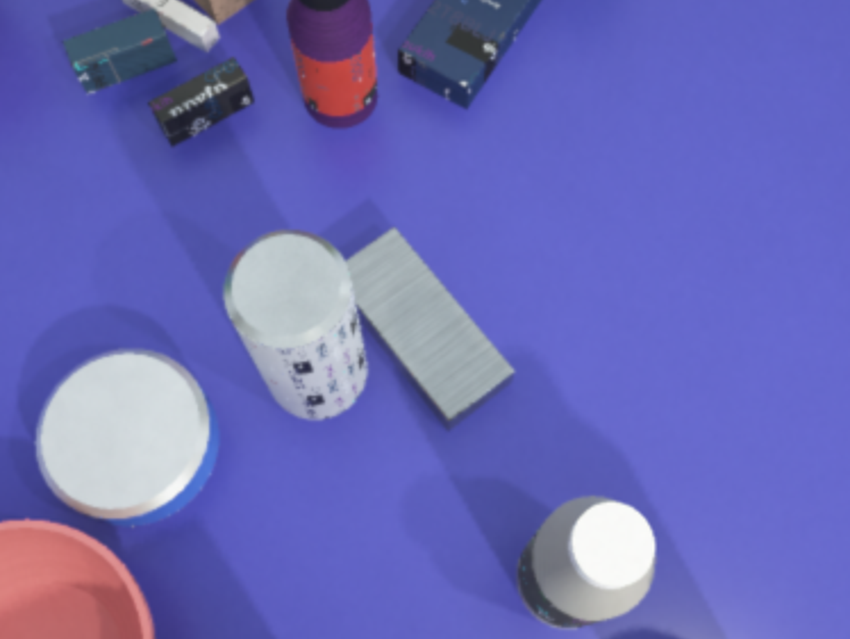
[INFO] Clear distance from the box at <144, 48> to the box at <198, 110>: 1.3 in
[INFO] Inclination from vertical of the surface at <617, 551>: 90°
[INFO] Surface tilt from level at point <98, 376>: 1°
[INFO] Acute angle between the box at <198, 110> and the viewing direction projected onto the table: 57°
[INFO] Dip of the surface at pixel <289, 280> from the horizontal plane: 0°
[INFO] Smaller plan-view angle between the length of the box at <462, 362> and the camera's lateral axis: 52°
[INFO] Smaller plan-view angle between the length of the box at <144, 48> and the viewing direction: 66°
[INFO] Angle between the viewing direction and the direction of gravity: 19°
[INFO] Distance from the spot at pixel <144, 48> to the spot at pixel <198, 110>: 2.1 in
